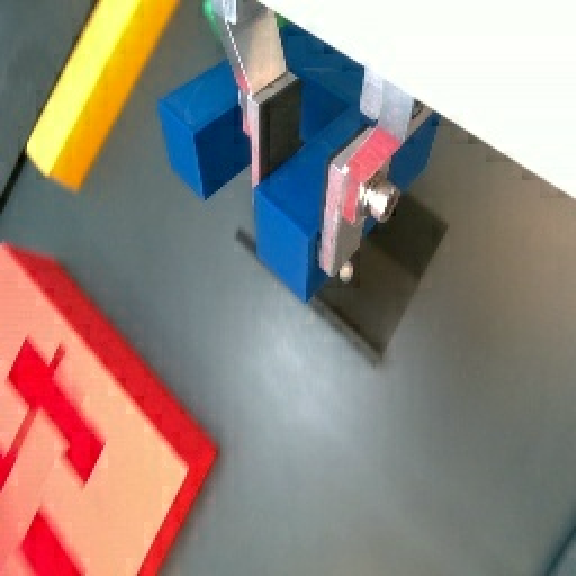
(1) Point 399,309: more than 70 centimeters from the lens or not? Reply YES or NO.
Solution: NO
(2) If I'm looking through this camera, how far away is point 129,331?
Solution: It's 32.8 centimeters away.
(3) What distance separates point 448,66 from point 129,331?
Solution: They're about 32.2 centimeters apart.
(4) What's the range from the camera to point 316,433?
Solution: I'd estimate 27.7 centimeters.
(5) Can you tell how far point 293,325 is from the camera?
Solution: Maybe 29.0 centimeters.
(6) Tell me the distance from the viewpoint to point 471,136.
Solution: Maybe 26.8 centimeters.
